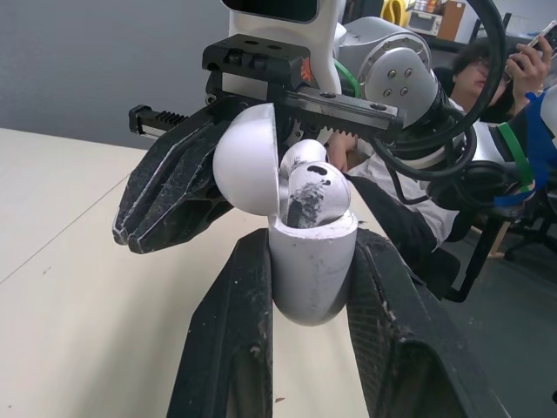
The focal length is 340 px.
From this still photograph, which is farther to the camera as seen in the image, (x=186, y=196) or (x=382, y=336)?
(x=186, y=196)

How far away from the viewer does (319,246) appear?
0.072m

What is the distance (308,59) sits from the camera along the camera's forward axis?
14.8 cm

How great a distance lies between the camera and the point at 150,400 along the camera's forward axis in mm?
194

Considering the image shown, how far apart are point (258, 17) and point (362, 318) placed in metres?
0.134

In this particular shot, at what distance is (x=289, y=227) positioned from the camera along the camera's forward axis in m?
0.076

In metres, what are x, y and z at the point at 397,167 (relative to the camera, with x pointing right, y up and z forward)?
(0.063, 0.022, 0.184)

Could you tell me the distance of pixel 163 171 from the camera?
0.331ft

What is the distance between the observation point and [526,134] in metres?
0.277

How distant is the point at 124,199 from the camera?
9.8 cm

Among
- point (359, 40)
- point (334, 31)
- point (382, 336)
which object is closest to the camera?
point (382, 336)

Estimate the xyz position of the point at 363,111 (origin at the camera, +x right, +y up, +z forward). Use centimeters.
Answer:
(3.1, 3.6, 12.8)

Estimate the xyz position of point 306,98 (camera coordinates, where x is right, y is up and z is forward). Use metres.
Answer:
(0.011, 0.042, 0.133)

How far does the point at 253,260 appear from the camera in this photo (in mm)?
75

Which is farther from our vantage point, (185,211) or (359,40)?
(359,40)

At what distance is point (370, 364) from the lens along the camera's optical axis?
0.068m

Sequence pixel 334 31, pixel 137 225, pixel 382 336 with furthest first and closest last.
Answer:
1. pixel 334 31
2. pixel 137 225
3. pixel 382 336

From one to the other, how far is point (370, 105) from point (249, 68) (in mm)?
48

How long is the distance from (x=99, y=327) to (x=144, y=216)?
0.607 feet

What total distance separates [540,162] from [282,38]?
241 mm

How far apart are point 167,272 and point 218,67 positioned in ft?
0.687

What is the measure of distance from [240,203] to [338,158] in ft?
3.473

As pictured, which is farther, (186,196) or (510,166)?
(510,166)
